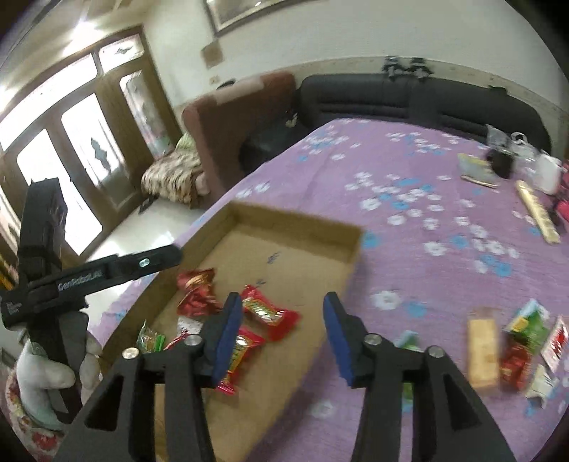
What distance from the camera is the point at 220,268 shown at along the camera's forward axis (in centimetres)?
27.4

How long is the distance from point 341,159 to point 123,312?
0.47m

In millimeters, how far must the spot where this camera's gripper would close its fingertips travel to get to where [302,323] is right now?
85

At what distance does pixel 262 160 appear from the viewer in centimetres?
127.2

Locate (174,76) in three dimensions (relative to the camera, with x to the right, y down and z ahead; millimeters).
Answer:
(-1508, -2261, 2088)

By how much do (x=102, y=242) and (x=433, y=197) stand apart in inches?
127.69

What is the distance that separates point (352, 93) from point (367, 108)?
0.14 metres

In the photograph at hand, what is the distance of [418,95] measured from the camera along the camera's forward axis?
2.921ft

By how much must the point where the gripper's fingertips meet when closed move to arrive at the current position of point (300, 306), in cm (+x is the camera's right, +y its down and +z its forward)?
(1.6, 3.0, 8.4)

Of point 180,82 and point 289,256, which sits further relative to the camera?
point 180,82

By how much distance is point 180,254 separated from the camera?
0.541 ft

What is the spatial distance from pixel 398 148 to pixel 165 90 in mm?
3374

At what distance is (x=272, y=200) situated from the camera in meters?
0.35

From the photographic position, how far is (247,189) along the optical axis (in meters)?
0.39

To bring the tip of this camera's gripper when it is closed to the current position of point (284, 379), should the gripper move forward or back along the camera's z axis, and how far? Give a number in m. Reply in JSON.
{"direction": "forward", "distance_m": 0.035}

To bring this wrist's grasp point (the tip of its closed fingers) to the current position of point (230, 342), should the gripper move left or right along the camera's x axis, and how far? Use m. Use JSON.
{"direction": "left", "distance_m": 0.025}

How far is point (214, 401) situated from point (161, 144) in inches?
132.68

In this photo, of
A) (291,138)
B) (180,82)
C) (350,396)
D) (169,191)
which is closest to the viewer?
(350,396)

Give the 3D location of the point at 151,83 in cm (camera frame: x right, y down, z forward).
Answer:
(-187.2, -222.4, 206.0)

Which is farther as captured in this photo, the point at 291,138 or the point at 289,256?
the point at 291,138

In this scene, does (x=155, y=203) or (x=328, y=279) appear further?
(x=155, y=203)

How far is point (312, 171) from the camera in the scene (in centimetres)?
39.2

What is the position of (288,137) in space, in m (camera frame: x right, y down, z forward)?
(0.028, -0.668, 1.298)

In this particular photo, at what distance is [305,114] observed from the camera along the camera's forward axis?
1.39 meters

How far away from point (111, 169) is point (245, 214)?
2964mm

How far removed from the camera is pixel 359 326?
3.37 inches

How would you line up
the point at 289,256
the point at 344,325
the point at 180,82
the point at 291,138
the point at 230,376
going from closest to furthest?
the point at 344,325
the point at 230,376
the point at 289,256
the point at 291,138
the point at 180,82
